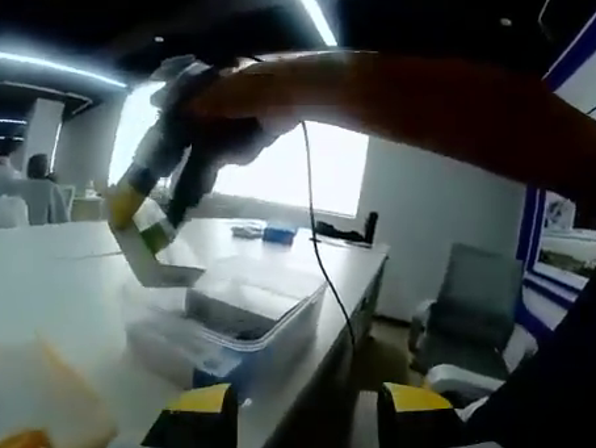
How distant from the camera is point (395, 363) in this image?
5.066ft

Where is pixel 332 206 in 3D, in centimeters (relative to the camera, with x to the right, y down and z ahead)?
(31.1, -15.6, 249.3)

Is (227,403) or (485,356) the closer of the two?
(227,403)

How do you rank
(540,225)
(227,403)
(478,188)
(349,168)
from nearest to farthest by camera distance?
1. (227,403)
2. (540,225)
3. (478,188)
4. (349,168)

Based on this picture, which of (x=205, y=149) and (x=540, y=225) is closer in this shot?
(x=205, y=149)

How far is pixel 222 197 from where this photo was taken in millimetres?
2831

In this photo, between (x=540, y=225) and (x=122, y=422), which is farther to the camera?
(x=540, y=225)

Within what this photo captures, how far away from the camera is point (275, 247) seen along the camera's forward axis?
105.4 cm

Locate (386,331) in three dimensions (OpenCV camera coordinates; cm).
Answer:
(71.3, 85.7, 203.3)

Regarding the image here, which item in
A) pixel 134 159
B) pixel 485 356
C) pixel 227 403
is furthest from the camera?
pixel 485 356

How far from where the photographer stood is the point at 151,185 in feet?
0.70

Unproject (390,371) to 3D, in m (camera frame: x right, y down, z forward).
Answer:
(0.558, 0.878, 1.440)

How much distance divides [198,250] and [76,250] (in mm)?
381

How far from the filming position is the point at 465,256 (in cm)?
118.9

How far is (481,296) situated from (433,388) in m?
0.94

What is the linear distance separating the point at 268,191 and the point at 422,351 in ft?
6.85

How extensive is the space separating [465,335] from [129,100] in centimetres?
502.7

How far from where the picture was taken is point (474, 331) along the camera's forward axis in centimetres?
109.1

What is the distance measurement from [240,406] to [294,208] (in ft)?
7.81

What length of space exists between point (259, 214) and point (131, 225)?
8.140ft

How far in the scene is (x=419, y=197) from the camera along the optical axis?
216.4 cm

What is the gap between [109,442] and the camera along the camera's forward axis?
0.12 metres

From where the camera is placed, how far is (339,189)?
2.47 meters
